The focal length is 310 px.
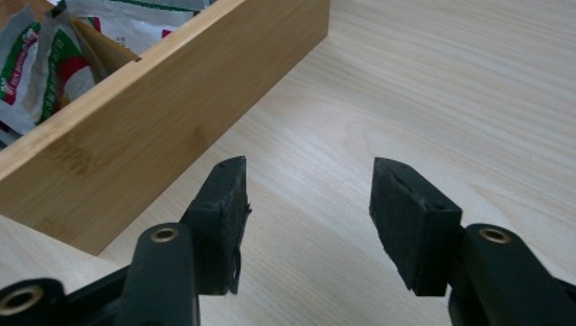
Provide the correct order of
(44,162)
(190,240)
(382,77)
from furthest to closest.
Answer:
(382,77) → (44,162) → (190,240)

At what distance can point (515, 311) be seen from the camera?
4.8cm

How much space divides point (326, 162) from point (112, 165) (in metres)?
0.117

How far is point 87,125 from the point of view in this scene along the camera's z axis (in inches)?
4.82

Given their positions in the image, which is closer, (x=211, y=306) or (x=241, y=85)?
(x=211, y=306)

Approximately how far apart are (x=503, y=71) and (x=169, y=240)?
25.8cm

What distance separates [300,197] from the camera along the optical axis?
0.179 metres

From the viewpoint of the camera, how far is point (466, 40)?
247 mm

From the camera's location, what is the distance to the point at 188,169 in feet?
0.630

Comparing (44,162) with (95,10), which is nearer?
(44,162)

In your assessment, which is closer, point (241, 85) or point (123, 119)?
point (123, 119)

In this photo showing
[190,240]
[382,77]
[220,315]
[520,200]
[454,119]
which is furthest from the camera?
[382,77]

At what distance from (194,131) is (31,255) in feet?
0.369

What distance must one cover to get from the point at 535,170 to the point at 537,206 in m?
0.024

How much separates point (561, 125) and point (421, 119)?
87 millimetres

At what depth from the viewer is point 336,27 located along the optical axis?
0.860 ft

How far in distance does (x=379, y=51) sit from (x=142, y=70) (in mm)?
182

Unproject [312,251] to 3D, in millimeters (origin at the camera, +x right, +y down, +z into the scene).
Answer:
(13, 47, 163)

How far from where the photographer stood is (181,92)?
0.511ft

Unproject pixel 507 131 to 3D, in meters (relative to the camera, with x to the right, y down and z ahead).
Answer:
(0.141, -0.021, 0.199)

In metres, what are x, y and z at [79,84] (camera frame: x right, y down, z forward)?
(-0.110, -0.041, 0.159)

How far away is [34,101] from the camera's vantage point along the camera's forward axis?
0.455 ft

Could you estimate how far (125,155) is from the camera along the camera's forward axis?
0.479 ft
